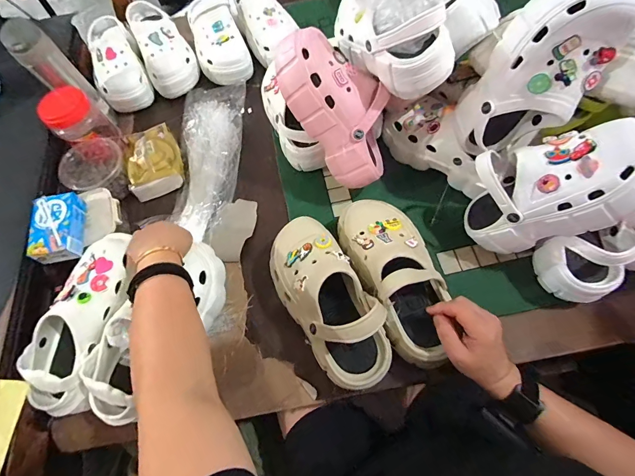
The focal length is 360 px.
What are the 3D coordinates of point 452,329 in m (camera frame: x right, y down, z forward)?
(0.168, 0.113, 0.446)

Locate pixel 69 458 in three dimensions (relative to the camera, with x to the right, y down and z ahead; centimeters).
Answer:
(-40.7, 36.3, 59.1)

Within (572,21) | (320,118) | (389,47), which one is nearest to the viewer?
(572,21)

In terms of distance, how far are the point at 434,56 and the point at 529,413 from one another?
467 millimetres

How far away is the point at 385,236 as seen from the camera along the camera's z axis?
525 mm

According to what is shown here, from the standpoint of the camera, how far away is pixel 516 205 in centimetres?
49.9

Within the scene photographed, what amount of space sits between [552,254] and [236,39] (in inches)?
28.72

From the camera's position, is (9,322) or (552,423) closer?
(552,423)

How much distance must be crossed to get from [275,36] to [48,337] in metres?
0.703

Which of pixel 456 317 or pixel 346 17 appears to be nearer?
pixel 456 317

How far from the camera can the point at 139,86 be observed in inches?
30.44

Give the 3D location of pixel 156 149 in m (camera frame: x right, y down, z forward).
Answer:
(-0.303, -0.166, 0.676)

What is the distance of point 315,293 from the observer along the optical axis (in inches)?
19.28

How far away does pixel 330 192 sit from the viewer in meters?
0.682

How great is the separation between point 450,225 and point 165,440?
51.4 cm

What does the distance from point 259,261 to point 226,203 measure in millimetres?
135

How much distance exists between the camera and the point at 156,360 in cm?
34.2

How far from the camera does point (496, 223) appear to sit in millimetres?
518

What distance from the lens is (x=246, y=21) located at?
785mm

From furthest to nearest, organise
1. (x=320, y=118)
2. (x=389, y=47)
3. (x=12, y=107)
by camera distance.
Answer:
(x=12, y=107) → (x=320, y=118) → (x=389, y=47)

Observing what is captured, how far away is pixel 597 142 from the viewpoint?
442 mm

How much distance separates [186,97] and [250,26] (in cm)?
20.7

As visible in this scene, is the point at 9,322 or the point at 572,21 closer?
the point at 572,21
